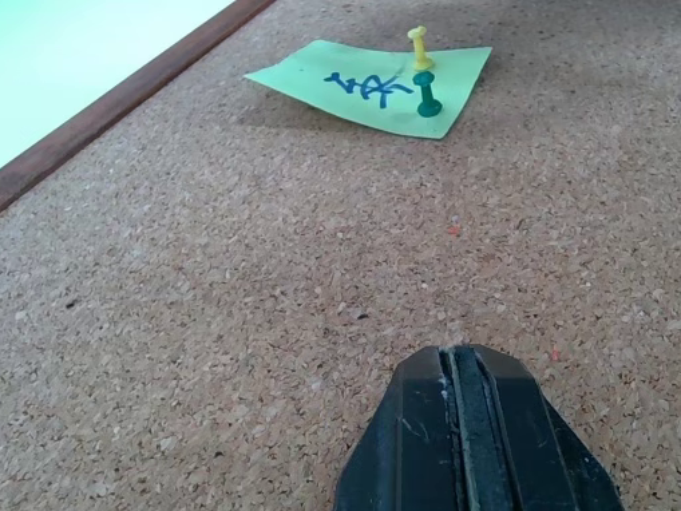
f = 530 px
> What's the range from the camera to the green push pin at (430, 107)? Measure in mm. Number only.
172
